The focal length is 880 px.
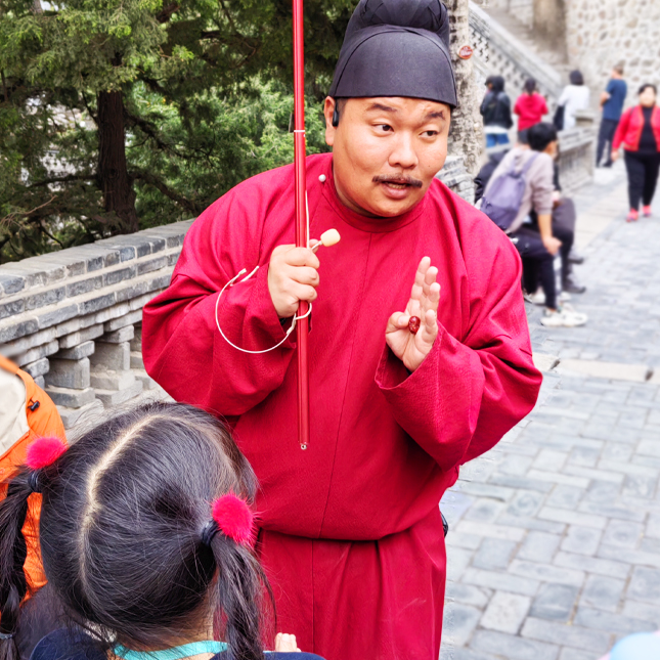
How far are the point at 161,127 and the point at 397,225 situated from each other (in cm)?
317

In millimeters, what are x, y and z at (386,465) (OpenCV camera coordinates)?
(125, 298, 1965)

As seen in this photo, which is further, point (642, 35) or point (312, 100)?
point (642, 35)

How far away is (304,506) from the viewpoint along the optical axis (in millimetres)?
1957

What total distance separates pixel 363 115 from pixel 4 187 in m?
2.32

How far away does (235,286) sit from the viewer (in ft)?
6.15

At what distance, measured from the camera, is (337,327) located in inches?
77.4

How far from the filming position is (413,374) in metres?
1.74

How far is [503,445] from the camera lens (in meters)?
5.11

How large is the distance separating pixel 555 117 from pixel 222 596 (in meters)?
14.8

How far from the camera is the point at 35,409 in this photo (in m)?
2.21

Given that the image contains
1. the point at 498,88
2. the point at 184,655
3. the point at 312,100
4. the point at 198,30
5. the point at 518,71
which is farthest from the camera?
the point at 518,71

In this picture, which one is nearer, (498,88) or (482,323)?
(482,323)

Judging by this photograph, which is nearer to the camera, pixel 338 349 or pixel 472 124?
pixel 338 349

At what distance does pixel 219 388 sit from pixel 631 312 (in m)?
6.62

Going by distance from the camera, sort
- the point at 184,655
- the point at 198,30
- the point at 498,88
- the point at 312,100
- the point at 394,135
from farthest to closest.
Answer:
the point at 498,88 > the point at 312,100 > the point at 198,30 > the point at 394,135 > the point at 184,655

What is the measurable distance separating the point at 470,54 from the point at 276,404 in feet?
12.8

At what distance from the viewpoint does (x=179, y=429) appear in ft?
4.89

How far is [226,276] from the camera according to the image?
2.03m

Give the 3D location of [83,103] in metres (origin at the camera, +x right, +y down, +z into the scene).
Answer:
(-1.21, -1.11, 4.33)

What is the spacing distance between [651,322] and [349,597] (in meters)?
6.13

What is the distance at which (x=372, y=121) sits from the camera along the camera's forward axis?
74.9 inches

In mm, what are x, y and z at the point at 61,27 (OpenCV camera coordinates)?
(-943, -1065, 3086)
